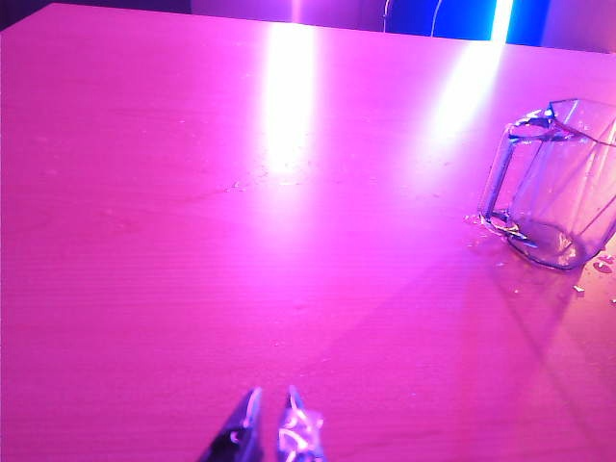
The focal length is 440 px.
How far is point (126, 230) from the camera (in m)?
0.32
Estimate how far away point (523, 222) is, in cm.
32.3
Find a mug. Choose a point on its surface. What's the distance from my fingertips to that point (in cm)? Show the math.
Where the fingertips would meet: at (273, 407), depth ≈ 9.5 cm
Mug: at (556, 188), depth ≈ 29.4 cm
Forward = object depth - fingertip depth = 29.4 - 9.5 = 19.9 cm
Right of the fingertips ≈ 17.0 cm
Down from the fingertips ≈ -6.7 cm
Total distance = sqrt(forward^2 + right^2 + down^2) = sqrt(19.9^2 + 17.0^2 + (-6.7)^2) = 27.0 cm
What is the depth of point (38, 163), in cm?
37.2
